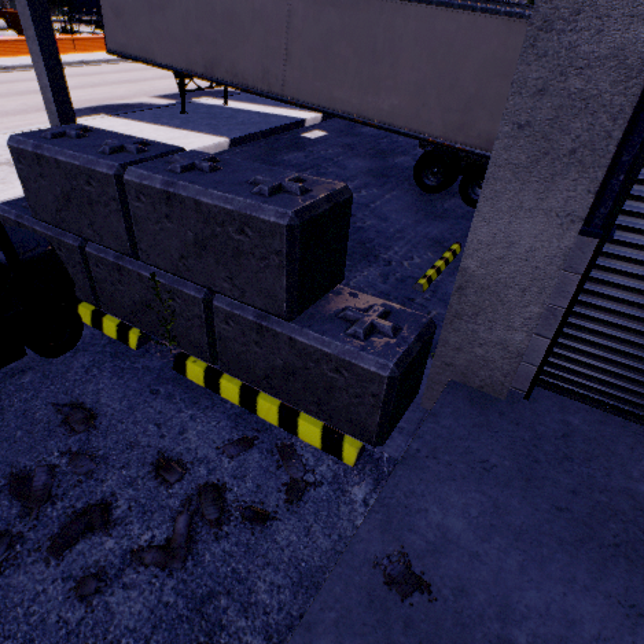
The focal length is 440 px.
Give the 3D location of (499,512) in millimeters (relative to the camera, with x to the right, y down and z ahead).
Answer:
(1213, 1326, 3030)

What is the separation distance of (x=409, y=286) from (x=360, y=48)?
22.7ft

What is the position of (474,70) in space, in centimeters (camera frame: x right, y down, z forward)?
(333, -551, 1042)

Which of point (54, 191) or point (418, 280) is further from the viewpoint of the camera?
point (418, 280)

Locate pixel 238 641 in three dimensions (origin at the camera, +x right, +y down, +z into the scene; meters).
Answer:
(-0.52, 1.98, 2.55)

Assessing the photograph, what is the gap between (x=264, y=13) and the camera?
40.2 feet

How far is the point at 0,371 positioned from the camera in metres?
4.38

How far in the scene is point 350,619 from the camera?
2374 millimetres

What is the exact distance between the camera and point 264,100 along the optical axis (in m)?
18.2

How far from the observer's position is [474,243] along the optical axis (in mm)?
3527

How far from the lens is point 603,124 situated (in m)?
2.82

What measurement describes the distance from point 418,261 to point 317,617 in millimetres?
7450

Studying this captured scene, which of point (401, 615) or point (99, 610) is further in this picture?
point (99, 610)

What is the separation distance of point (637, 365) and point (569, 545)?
1.64 meters

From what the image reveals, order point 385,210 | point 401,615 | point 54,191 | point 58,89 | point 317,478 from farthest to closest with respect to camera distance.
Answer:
point 385,210 > point 58,89 > point 54,191 > point 317,478 > point 401,615

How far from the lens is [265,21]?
12349 mm

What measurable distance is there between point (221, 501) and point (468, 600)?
185 cm

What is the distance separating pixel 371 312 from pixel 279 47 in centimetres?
1129

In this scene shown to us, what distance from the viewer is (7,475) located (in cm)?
337

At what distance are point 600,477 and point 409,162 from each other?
41.4ft

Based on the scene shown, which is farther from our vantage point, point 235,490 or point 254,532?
point 235,490

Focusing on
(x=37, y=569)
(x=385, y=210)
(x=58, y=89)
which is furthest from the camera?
(x=385, y=210)

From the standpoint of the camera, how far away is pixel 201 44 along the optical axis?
13.7m
